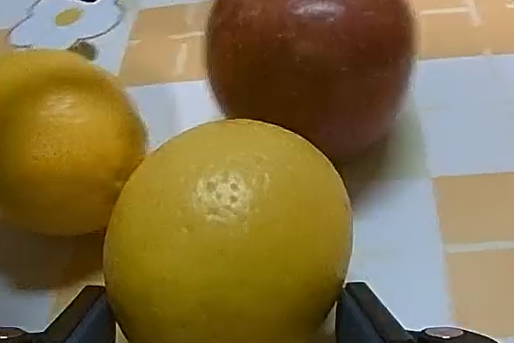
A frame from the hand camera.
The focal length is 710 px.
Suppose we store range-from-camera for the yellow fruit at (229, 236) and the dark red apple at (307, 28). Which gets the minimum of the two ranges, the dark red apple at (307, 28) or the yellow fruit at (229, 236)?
the yellow fruit

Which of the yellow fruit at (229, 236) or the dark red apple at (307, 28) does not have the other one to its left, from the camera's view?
the yellow fruit

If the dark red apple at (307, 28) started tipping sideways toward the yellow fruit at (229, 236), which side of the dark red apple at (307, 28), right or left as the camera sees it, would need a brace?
left

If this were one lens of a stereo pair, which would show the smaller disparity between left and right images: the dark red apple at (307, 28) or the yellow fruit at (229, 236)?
the dark red apple

